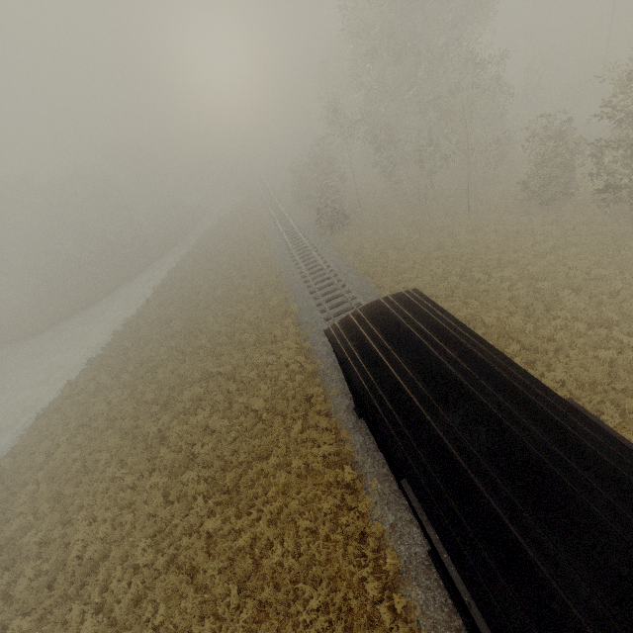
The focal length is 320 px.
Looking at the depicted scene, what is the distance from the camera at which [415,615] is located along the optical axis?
26.9 feet

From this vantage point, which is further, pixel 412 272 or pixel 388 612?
pixel 412 272

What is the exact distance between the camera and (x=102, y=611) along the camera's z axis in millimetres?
11148

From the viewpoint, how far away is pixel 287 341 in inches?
757

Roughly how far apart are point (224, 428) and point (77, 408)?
1335 centimetres

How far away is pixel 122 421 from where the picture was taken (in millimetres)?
18922

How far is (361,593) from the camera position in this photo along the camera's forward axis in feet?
30.2

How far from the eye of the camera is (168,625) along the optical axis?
10016 mm

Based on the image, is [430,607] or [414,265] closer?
[430,607]

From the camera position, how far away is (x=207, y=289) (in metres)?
31.0

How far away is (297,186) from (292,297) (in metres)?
24.7

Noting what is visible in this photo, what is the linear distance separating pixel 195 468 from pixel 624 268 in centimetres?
2231

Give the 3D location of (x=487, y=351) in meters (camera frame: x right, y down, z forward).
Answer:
(4.10, 0.84, 7.61)

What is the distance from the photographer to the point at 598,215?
19.8m

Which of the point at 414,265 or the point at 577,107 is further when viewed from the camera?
the point at 577,107

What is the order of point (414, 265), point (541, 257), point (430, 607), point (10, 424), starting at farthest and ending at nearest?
point (10, 424) → point (414, 265) → point (541, 257) → point (430, 607)

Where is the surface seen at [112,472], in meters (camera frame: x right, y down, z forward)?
(-10.26, 7.83, 15.90)

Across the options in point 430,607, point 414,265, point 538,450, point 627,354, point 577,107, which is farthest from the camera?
point 577,107
